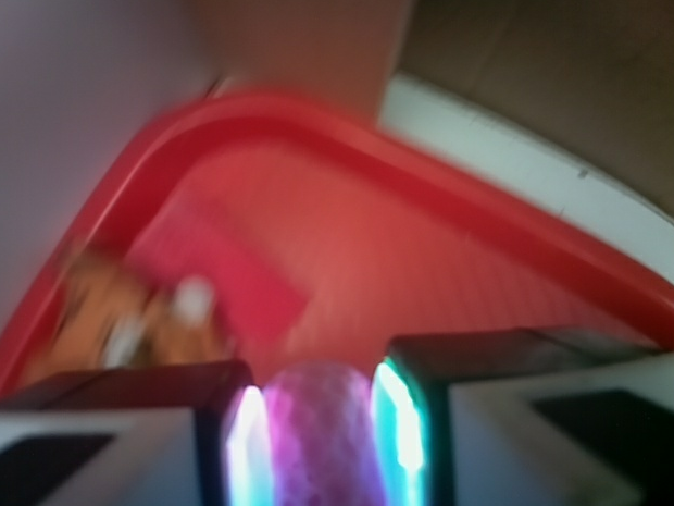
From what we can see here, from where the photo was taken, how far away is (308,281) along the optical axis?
0.507 ft

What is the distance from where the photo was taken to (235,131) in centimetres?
16.0

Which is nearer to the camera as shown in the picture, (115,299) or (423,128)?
(115,299)

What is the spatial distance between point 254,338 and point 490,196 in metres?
0.112

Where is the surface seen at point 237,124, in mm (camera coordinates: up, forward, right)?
(57, 158, -44)

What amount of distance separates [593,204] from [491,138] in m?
0.057

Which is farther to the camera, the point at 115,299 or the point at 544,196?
the point at 544,196

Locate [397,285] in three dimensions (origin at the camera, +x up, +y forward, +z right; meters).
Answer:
(-0.014, 0.157, 0.026)

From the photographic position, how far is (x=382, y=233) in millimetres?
161

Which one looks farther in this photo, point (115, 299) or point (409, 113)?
point (409, 113)

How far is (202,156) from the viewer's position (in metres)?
0.161

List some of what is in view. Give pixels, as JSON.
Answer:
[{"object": "ball", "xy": [322, 440]}]

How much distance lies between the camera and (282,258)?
15.6 cm

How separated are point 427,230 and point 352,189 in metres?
0.038

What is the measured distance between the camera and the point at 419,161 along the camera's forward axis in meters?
0.151

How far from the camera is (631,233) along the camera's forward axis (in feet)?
0.548

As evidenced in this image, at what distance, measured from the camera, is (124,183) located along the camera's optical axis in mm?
141

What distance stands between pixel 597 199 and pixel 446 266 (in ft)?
0.275
